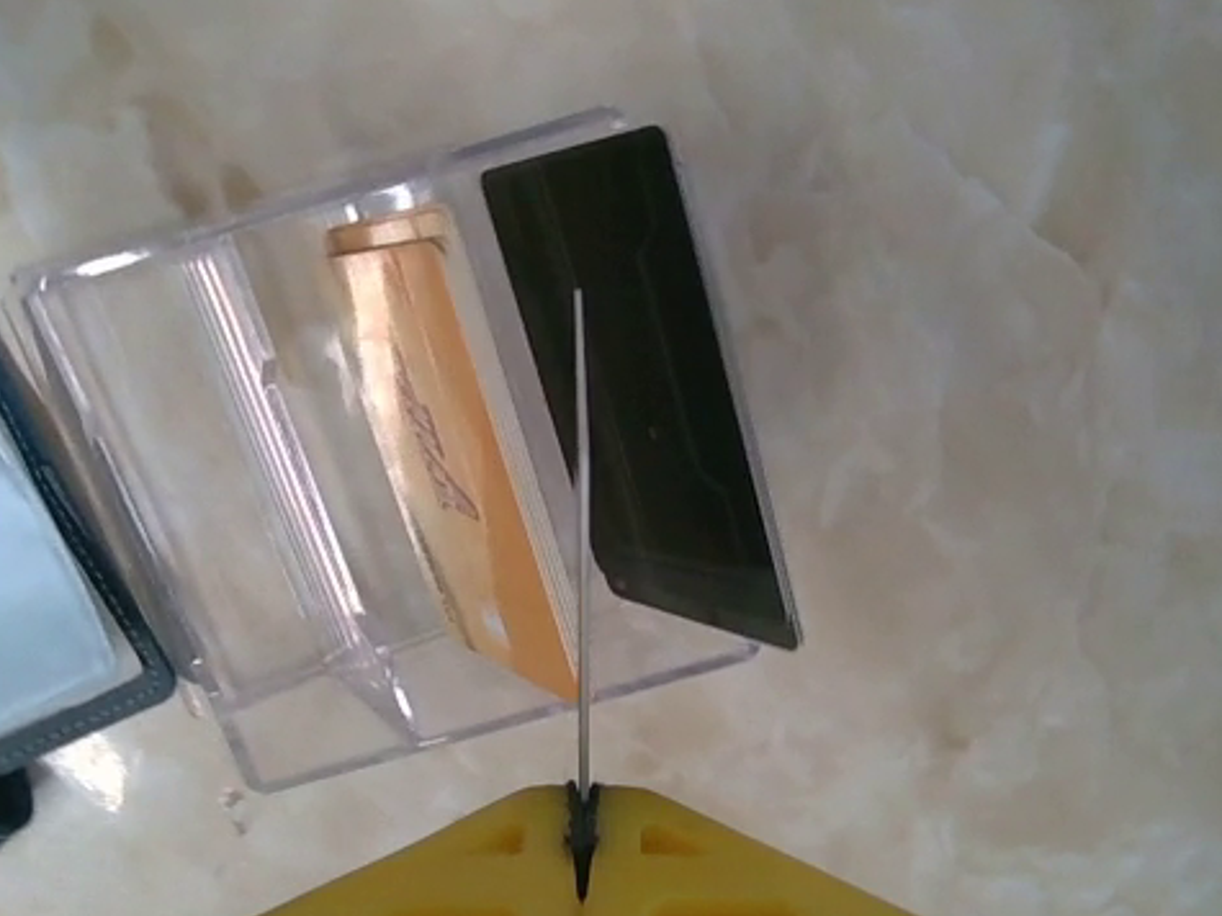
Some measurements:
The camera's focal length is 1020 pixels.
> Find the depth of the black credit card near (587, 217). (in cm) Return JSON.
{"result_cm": 16.2}
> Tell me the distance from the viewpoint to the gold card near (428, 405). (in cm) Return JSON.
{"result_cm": 17.9}
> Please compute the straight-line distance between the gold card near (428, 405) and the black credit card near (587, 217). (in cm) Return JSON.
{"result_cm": 4.4}
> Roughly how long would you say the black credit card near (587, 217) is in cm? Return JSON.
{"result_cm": 8.9}
